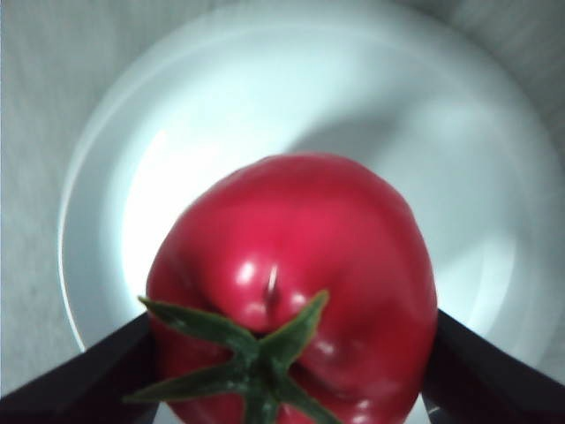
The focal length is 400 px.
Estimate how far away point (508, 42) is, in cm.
13.8
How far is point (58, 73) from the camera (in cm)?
15.1
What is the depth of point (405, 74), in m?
0.130
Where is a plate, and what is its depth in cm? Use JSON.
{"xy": [369, 83], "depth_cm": 13.6}
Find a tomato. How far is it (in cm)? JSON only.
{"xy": [293, 227], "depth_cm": 7.6}
